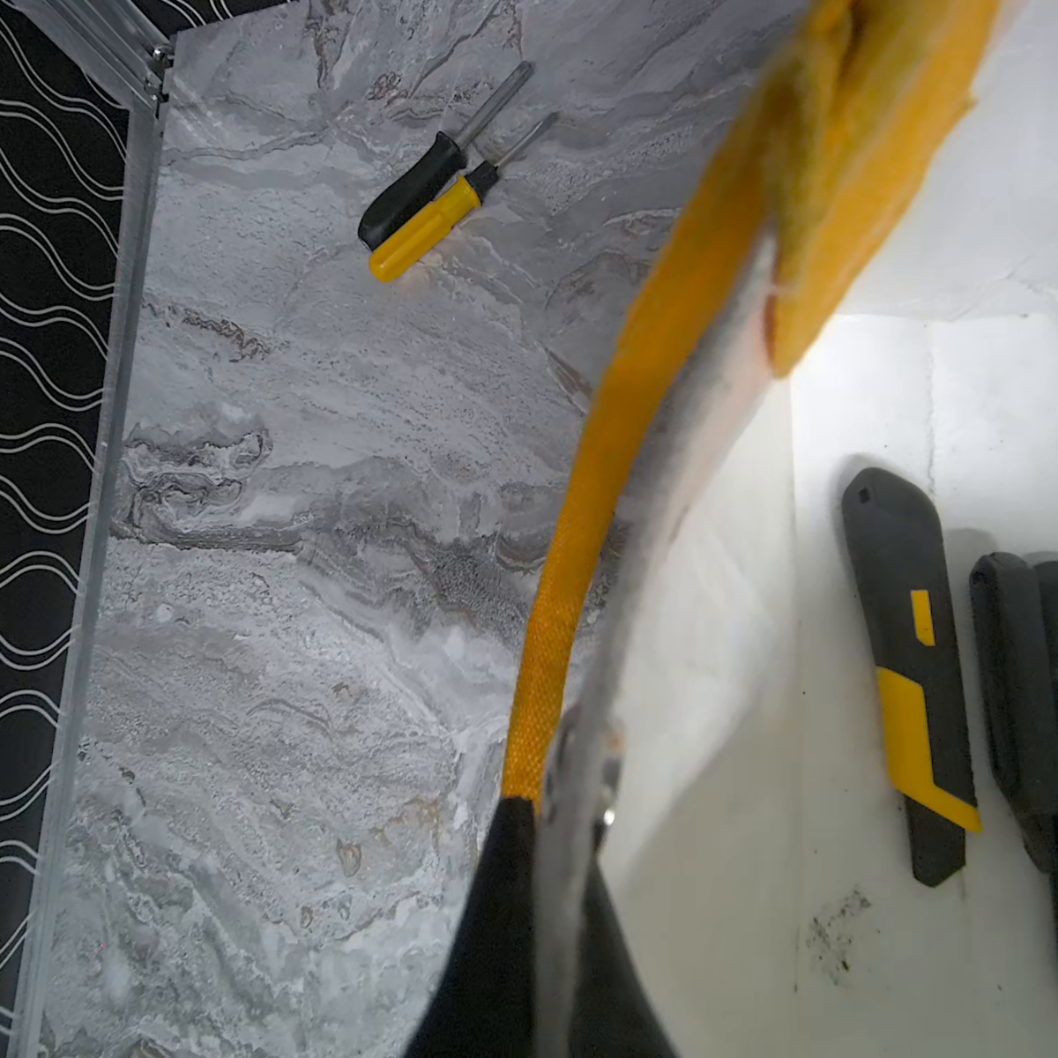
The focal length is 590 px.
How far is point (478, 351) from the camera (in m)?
0.335
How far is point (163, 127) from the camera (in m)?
0.442
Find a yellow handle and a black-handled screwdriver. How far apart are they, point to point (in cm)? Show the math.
Yellow handle: at (429, 226), depth ≈ 34.4 cm
Black-handled screwdriver: at (442, 163), depth ≈ 34.8 cm
Gap across the image ≈ 3.7 cm
Depth gap = 34.8 - 34.4 = 0.4 cm
Distance = √(gap across the image² + depth gap²) = √(3.7² + 0.4²) = 3.7 cm
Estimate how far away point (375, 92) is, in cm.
39.1
